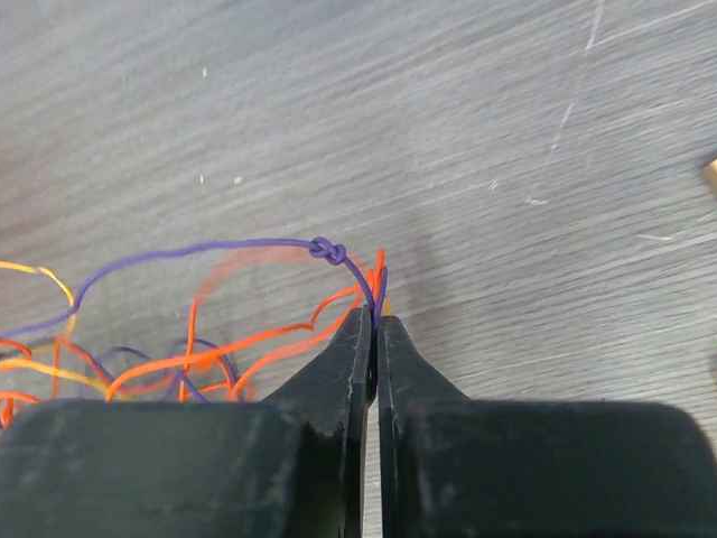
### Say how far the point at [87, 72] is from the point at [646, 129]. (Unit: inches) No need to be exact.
Approx. 12 in

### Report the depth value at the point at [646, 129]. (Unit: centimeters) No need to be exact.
Approx. 19 cm

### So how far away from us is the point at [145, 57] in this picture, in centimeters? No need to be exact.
Approx. 27 cm

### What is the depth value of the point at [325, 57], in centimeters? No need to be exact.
Approx. 24 cm

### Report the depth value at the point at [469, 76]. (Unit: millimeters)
Approx. 213 mm

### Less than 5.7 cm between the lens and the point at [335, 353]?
Nope

